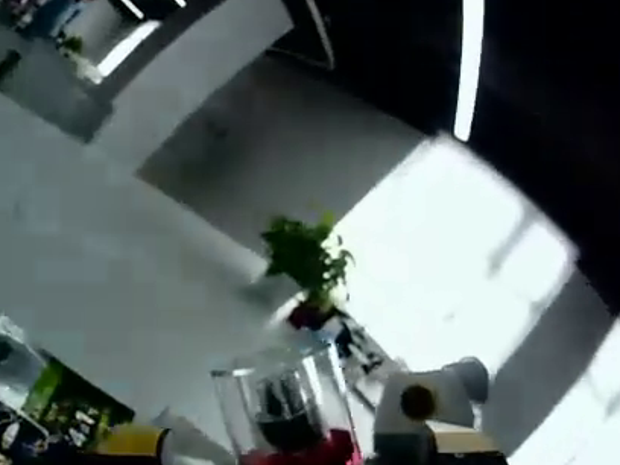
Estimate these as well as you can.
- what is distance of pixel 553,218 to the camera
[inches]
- That's 87.2 inches.
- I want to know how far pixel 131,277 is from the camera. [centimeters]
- Around 45.3 centimeters.
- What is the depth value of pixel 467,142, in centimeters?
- I'd say 258.0 centimeters.
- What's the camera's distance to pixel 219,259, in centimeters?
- The camera is 102.7 centimeters from pixel 219,259.
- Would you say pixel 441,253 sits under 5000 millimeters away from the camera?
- yes
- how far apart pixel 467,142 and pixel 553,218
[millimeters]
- It's about 1008 millimeters.
